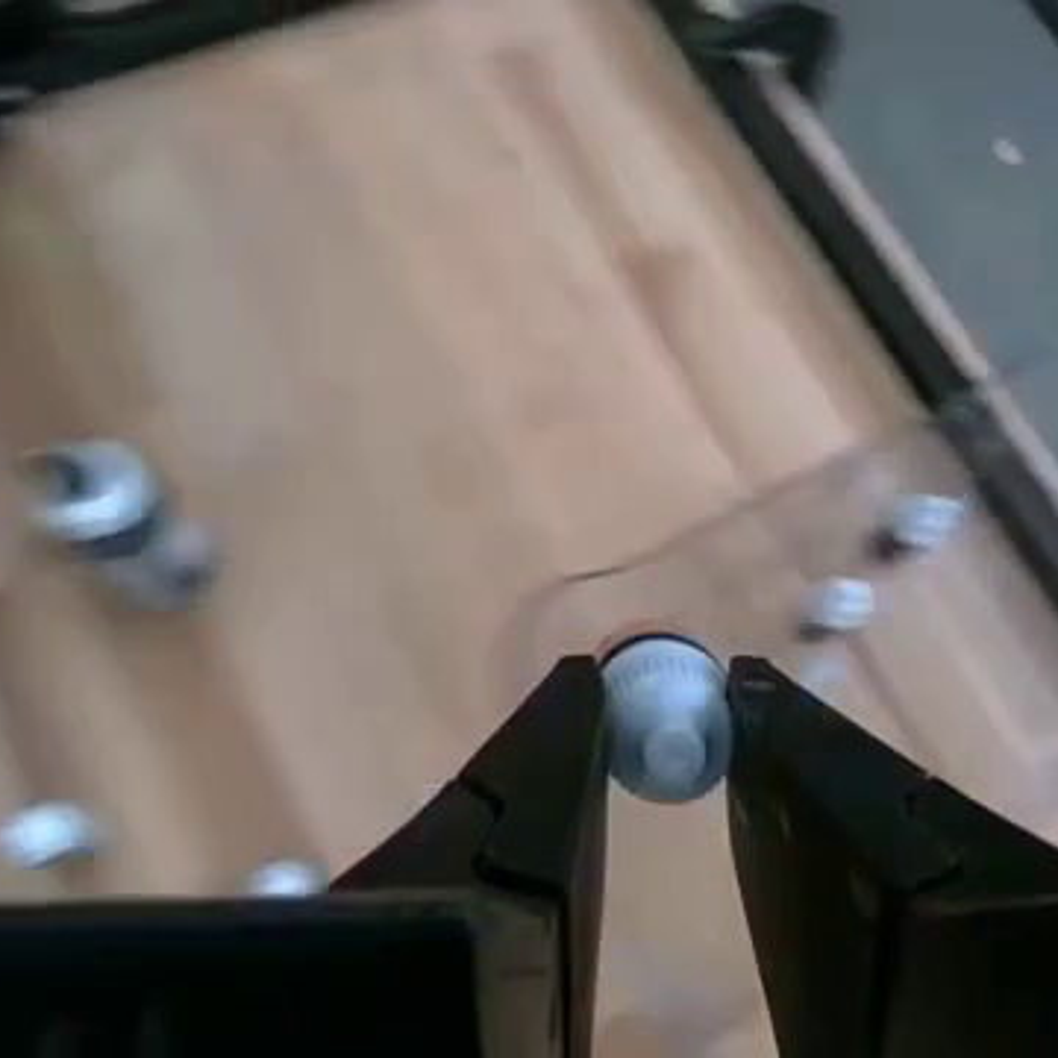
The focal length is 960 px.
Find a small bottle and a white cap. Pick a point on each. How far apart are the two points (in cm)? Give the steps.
Small bottle: at (104, 512), depth ≈ 28.8 cm
White cap: at (51, 833), depth ≈ 30.9 cm
Gap across the image ≈ 10.8 cm
Depth gap = 30.9 − 28.8 = 2.1 cm
Straight-line distance = √(gap across the image² + depth gap²) = √(10.8² + 2.1²) = 11.0 cm
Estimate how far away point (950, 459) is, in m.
0.434
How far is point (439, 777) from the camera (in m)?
0.364
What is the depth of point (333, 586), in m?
0.383
